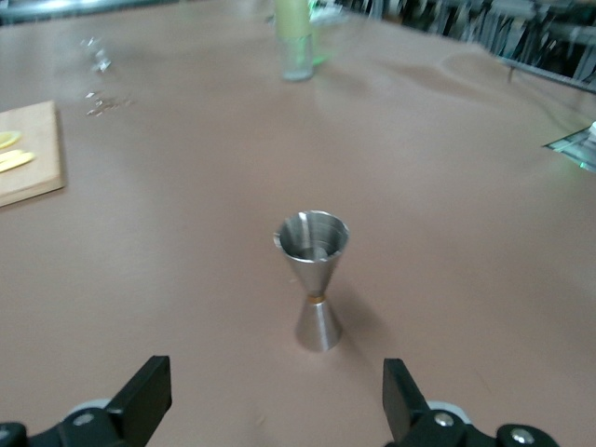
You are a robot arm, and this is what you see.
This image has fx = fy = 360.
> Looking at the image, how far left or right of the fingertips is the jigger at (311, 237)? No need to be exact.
right: 17 millimetres
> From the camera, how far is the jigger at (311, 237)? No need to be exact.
around 255 millimetres
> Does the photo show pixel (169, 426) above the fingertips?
no
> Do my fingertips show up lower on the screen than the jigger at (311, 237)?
yes
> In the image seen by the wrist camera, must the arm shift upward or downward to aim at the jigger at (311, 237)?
up
